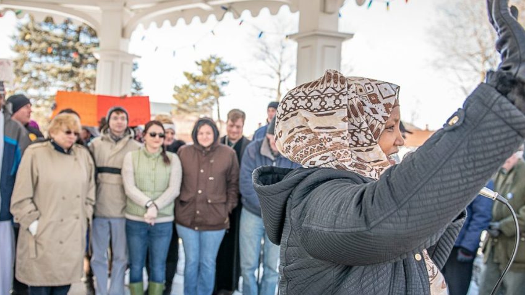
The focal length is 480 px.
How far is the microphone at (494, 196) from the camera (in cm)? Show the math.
Edge pixels: (480, 190), (507, 201)
Actual size across the view ~ 9.2 cm
Apparent size = sqrt((507 - 480)**2 + (201 - 190)**2) = 29 px
Distance from the camera = focal length * actual size / apparent size = 480 * 9.2 / 29 = 152.3 cm
